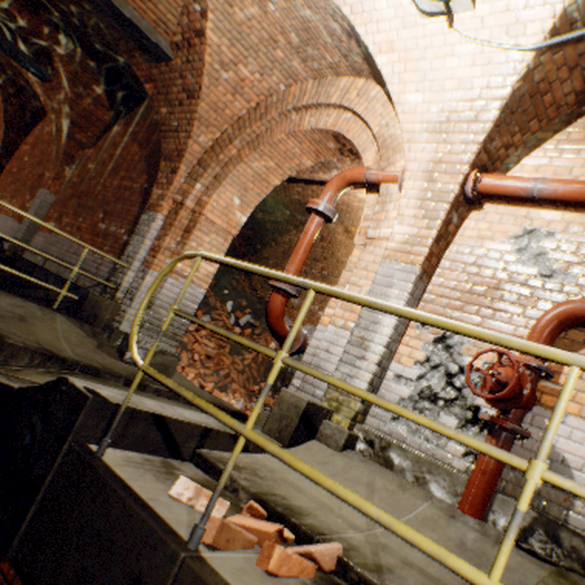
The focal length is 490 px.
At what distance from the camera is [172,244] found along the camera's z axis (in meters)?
8.06

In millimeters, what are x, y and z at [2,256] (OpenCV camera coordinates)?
(-6089, -684, 11787)

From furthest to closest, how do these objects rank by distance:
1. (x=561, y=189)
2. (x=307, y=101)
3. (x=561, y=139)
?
(x=307, y=101)
(x=561, y=139)
(x=561, y=189)

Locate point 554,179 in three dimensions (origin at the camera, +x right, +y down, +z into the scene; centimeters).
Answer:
(226, -96, 404)

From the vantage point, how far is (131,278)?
8.20m

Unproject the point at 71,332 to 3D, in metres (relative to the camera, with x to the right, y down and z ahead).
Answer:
(-2.95, 0.59, 7.29)

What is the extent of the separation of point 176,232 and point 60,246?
3.90 meters

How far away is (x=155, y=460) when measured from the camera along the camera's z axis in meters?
3.28

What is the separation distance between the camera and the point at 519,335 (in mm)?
3846

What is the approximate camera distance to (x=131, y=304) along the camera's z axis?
309 inches

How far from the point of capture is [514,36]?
13.3ft

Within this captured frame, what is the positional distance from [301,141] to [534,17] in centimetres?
397

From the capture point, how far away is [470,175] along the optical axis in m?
4.52

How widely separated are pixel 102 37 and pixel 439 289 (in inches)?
319

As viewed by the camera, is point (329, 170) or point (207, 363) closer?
point (329, 170)

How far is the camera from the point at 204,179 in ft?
26.5

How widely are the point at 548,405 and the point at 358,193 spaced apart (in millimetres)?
6893

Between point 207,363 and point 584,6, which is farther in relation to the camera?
point 207,363

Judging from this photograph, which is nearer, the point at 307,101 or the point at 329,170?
the point at 307,101

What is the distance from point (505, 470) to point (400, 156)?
3.47m

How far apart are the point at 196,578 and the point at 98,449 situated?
1.20 metres

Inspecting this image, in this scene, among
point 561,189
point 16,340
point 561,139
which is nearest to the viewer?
point 561,189

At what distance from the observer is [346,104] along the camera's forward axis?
256 inches
